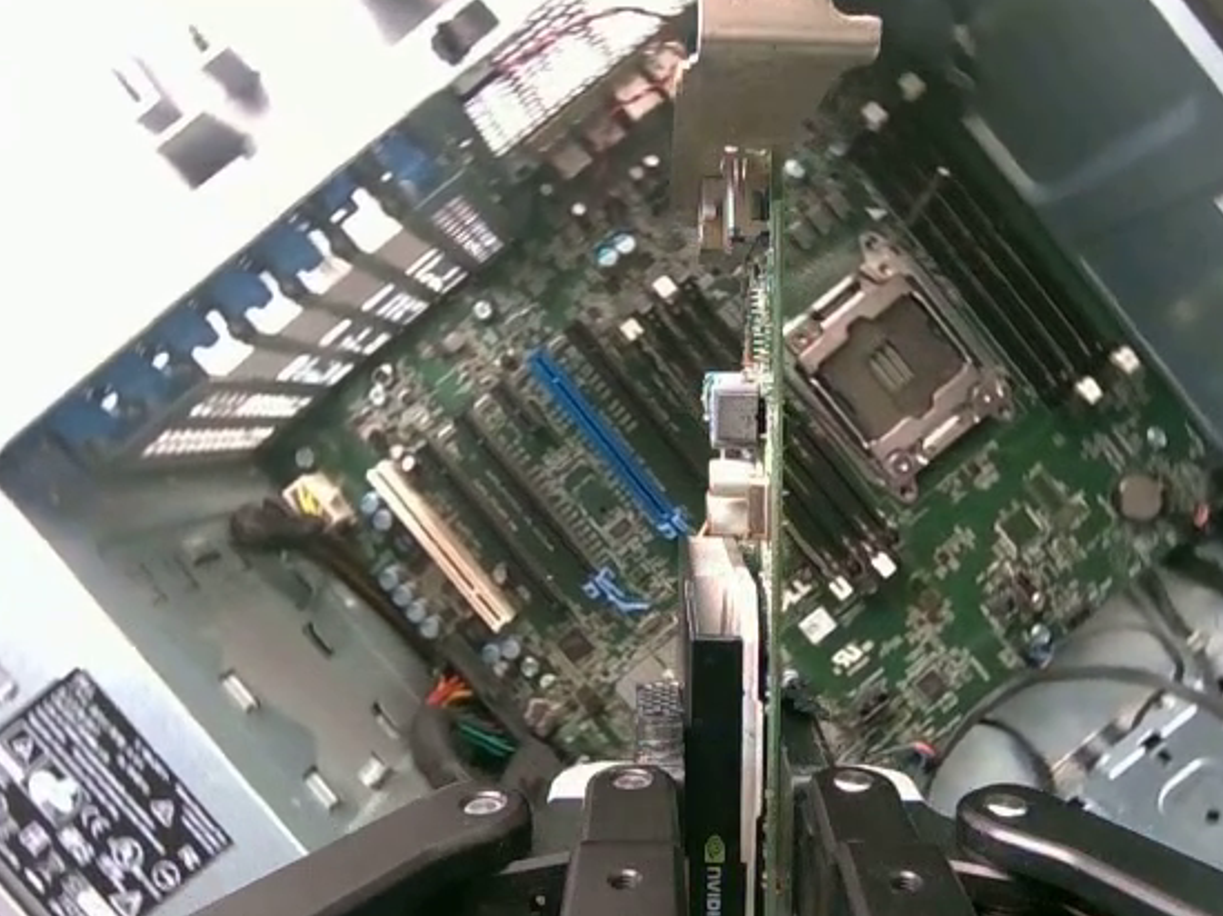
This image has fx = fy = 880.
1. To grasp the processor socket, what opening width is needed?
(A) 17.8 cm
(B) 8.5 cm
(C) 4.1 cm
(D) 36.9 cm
B
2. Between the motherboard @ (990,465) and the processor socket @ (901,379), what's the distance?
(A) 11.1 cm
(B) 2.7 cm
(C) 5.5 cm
C
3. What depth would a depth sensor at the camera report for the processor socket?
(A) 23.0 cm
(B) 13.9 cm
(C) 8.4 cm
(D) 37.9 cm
D
